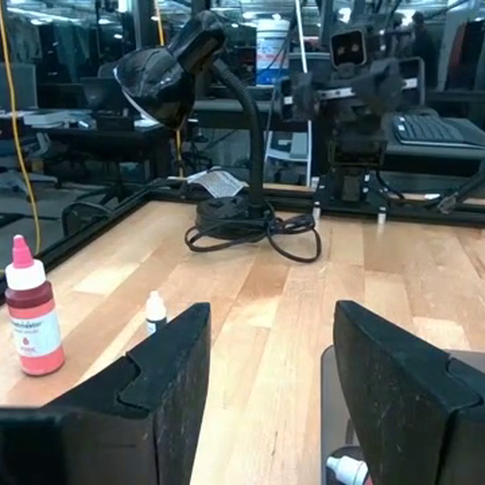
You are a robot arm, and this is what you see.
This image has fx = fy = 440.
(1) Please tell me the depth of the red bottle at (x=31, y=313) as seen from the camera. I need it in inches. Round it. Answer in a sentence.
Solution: The depth of the red bottle at (x=31, y=313) is 13 in.
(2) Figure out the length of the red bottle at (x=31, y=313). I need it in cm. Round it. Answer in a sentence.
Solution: Based on the photo, the length of the red bottle at (x=31, y=313) is estimated at 12 cm.
